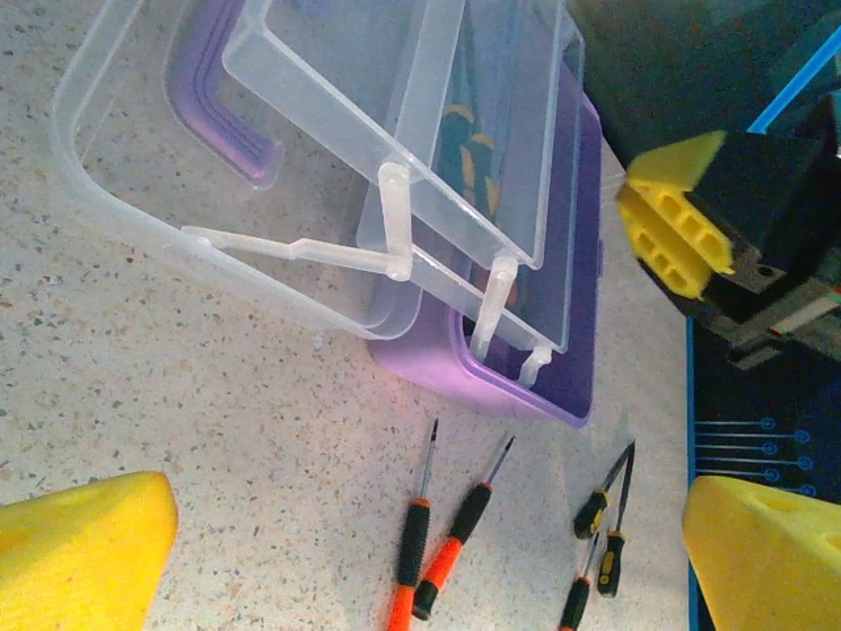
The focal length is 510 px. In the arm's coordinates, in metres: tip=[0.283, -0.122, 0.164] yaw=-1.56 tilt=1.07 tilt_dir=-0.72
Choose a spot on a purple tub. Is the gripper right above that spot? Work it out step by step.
Purple tub: at (430, 355)
Going straight down, the gripper lands at: (114, 466)
Offset right in the picture: about 0.123 m
Offset up in the picture: about 0.054 m
Picture right, in the arm's axes = (cos(yaw), sin(yaw)) = (cos(-1.56), sin(-1.56)) = (0.011, -1.000)
Picture up, in the arm's axes = (-sin(yaw), cos(yaw)) = (1.000, 0.011)
Move = offset right * picture right + offset up * picture up = 0.123 * (0.011, -1.000) + 0.054 * (1.000, 0.011) = (0.055, -0.122) m
Target = tip + move = (0.283, -0.122) + (0.055, -0.122) = (0.338, -0.244) m
Length of the move = sqrt(0.055^2 + (-0.122)^2) = 0.134 m
Lined up (within 0.02 m)? 0.134 >= 0.02, so no
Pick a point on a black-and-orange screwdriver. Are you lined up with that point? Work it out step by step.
Black-and-orange screwdriver: at (580, 592)
Going straight down, the gripper lands at: (114, 466)
Offset right in the picture: about 0.365 m
Offset up in the picture: about -0.111 m
Picture right, in the arm's axes = (cos(yaw), sin(yaw)) = (cos(-1.56), sin(-1.56)) = (0.011, -1.000)
Picture up, in the arm's axes = (-sin(yaw), cos(yaw)) = (1.000, 0.011)
Move = offset right * picture right + offset up * picture up = 0.365 * (0.011, -1.000) + (-0.111) * (1.000, 0.011) = (-0.107, -0.366) m
Target = tip + move = (0.283, -0.122) + (-0.107, -0.366) = (0.176, -0.488) m
Length of the move = sqrt((-0.107)^2 + (-0.366)^2) = 0.381 m
Lined up (within 0.02 m)? 0.381 >= 0.02, so no
